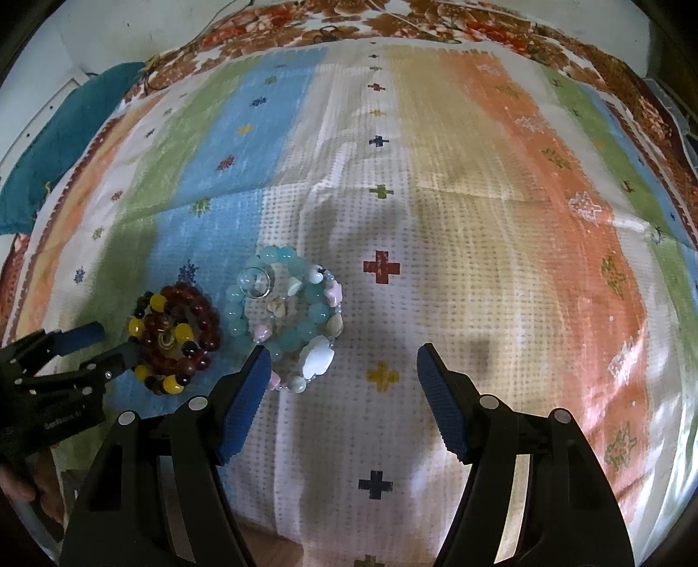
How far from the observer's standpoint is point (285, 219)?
17.2cm

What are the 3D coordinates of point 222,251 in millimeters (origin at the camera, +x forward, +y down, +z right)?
(171, -23, -87)

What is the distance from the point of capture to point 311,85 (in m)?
0.257

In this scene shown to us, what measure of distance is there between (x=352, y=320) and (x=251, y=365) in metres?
0.061

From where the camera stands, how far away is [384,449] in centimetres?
11.3

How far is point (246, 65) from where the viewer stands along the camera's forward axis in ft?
1.079

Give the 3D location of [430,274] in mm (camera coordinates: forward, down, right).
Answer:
(146, -6, 46)

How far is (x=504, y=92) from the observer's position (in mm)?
244

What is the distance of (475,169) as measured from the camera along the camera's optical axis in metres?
0.176

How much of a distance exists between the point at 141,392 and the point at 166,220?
5.81 inches

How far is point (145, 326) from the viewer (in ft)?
0.509

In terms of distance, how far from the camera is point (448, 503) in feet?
0.313

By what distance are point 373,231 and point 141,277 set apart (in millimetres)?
191

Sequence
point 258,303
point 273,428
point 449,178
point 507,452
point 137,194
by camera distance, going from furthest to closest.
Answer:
point 137,194 > point 449,178 > point 258,303 > point 273,428 > point 507,452

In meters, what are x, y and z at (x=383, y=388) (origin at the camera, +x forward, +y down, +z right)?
(0.126, 0.052, 0.017)

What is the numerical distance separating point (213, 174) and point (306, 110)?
0.375 feet

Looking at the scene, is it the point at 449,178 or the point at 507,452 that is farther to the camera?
the point at 449,178

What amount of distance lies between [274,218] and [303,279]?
0.180 ft

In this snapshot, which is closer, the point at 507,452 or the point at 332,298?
the point at 507,452

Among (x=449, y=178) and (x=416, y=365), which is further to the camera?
(x=449, y=178)

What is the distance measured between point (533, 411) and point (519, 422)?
6.9cm

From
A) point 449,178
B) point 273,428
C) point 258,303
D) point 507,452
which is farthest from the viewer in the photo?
point 449,178

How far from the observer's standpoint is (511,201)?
0.162m
